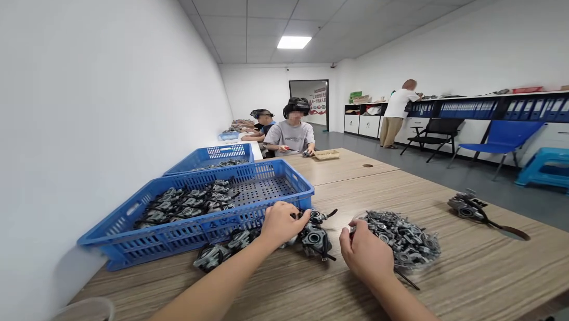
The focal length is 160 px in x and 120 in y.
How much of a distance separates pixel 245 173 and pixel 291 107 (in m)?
0.93

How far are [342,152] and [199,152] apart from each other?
3.624 ft

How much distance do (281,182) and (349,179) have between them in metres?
0.36

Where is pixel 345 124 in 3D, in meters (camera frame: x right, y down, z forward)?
(2.164, -1.702, 5.664)

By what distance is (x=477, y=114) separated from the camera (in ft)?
7.73

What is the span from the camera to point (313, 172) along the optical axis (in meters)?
1.00

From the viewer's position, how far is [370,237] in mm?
341

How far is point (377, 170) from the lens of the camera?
90.8cm

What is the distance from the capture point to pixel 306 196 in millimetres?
525

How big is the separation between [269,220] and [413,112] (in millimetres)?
4143

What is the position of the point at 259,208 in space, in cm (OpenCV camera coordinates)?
(-7.5, 19.0, 50.2)

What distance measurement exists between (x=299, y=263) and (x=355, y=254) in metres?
0.16

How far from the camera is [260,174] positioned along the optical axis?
0.93 meters

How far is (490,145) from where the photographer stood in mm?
2355

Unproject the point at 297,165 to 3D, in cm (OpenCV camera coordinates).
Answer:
(9.0, 4.5, 114.8)

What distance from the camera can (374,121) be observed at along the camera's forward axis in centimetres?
438.1

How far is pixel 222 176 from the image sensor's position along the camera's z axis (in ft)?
2.76

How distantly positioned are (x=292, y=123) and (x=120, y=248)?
1.45 meters
